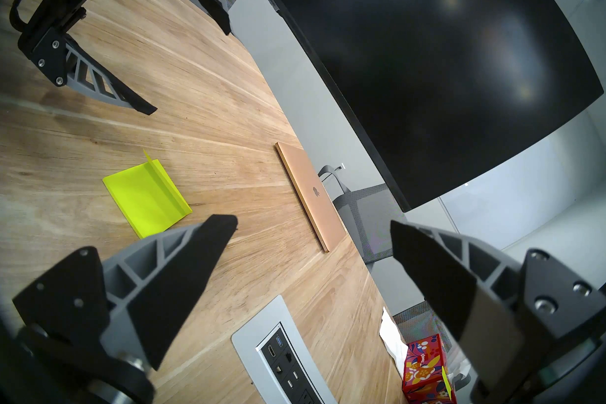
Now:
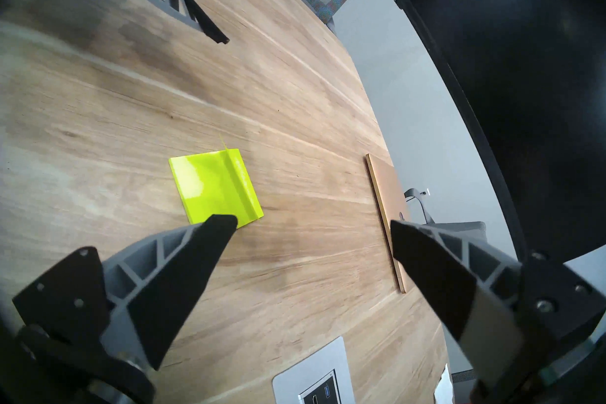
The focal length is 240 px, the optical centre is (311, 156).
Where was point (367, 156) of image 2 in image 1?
[276, 144]
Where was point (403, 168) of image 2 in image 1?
[314, 148]
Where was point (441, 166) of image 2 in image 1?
[350, 141]
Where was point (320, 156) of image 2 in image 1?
[233, 152]
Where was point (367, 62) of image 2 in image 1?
[269, 51]
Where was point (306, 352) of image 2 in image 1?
[252, 312]
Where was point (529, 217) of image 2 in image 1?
[397, 170]
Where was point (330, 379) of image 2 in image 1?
[279, 331]
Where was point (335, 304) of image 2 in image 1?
[269, 270]
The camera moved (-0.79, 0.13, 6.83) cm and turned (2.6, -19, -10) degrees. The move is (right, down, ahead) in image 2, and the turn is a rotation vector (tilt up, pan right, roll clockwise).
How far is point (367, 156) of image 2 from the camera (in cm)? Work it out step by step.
Match in image 1: (276, 144)
Lens distortion: small
Corrected for the turn = (276, 144) rotated by (-2.6, 19, 10) degrees = (358, 156)
Shift in x = 358 - 367 = -9 px, too small to triangulate
Depth by eye ≈ 55.1 cm
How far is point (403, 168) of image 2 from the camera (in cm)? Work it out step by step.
Match in image 1: (314, 148)
Lens distortion: small
Corrected for the turn = (314, 148) rotated by (-2.6, 19, 10) degrees = (397, 167)
Shift in x = 397 - 403 = -6 px, too small to triangulate
Depth by eye ≈ 249.1 cm
